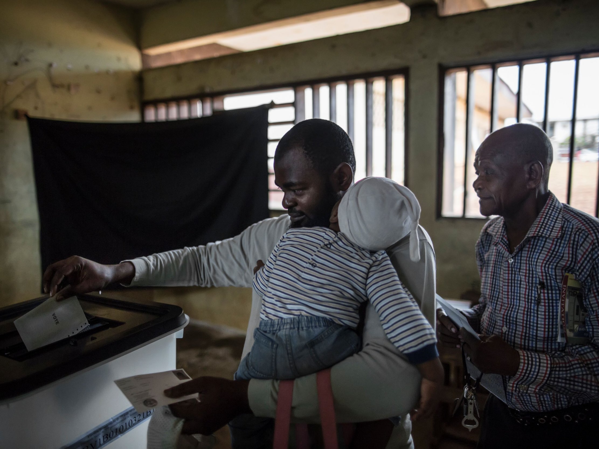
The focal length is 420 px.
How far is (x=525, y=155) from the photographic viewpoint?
55.0 inches

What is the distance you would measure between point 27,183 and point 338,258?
350cm

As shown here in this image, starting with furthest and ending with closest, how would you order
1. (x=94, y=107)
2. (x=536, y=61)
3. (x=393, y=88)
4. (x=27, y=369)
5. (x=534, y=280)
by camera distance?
(x=94, y=107) > (x=393, y=88) > (x=536, y=61) > (x=534, y=280) > (x=27, y=369)

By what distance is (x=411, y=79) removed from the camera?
119 inches

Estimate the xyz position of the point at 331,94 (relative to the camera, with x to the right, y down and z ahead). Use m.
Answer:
(0.26, -1.08, 3.46)

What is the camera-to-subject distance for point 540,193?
1.42 m

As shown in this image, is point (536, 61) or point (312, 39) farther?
point (312, 39)

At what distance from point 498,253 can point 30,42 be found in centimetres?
392

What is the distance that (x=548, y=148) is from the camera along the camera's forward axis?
1426 millimetres

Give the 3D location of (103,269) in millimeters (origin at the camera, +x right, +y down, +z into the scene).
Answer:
(-620, 142, 1318)

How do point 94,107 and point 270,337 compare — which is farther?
point 94,107

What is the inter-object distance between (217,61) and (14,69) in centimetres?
166

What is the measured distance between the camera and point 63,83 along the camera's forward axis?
3739 millimetres

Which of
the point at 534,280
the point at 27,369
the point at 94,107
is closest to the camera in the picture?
the point at 27,369

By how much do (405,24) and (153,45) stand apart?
2.59m

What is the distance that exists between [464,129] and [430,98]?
0.33 meters

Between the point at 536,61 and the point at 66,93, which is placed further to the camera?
the point at 66,93

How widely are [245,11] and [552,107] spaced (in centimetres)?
251

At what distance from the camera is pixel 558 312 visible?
1.26 metres

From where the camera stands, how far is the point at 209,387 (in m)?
0.98

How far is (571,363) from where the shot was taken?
3.96 ft

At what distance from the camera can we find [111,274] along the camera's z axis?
1342 mm

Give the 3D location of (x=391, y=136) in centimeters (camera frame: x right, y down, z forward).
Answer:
(71, -68, 324)
